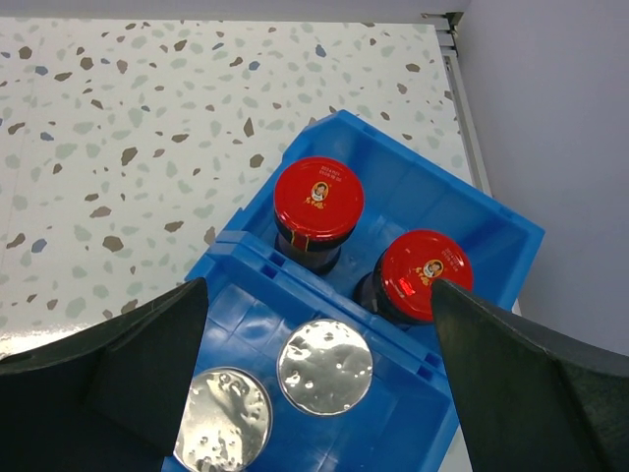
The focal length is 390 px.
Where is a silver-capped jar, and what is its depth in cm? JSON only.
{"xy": [324, 361], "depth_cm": 23.0}
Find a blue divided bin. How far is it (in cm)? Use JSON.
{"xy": [400, 428], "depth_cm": 32.8}
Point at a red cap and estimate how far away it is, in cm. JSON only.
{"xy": [423, 256], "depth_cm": 27.3}
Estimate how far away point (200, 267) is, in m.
0.338
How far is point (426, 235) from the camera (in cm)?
27.9
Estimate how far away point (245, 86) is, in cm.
47.0
